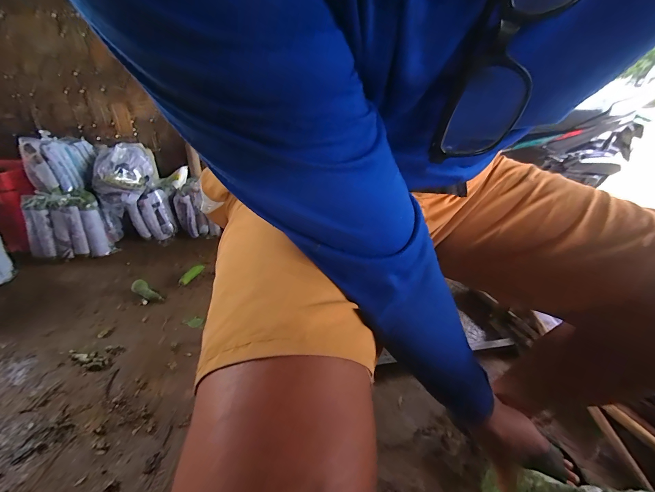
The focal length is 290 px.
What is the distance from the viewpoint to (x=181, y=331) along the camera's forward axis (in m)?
0.847

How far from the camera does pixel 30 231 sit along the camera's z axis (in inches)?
44.48

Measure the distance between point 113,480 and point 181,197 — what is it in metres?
1.052

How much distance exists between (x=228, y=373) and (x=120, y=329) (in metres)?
0.906

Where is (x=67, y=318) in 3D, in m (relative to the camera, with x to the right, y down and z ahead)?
(-0.789, 0.219, 0.880)

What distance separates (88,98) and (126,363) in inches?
61.92

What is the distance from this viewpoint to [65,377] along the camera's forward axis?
0.710 meters

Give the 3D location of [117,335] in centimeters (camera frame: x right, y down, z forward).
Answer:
(-59.8, 25.6, 82.6)

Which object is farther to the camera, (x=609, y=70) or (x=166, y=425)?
(x=166, y=425)

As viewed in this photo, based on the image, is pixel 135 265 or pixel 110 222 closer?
pixel 135 265

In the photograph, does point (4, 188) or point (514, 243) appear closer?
point (514, 243)

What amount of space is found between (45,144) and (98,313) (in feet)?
2.398

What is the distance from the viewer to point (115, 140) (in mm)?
1677

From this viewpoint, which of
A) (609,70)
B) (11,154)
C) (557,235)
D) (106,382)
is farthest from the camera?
(11,154)

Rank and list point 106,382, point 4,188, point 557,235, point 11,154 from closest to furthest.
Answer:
point 557,235 → point 106,382 → point 4,188 → point 11,154

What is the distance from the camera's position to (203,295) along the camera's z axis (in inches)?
39.51

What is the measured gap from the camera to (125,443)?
593 millimetres

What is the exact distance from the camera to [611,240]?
0.299 m

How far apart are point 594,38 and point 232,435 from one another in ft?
1.026

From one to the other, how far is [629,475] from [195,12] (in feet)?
3.080

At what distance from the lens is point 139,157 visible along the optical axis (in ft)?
4.060

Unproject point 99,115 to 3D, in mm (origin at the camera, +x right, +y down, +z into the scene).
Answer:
(-1270, -724, 1619)

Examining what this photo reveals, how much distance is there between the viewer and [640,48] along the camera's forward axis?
173 mm
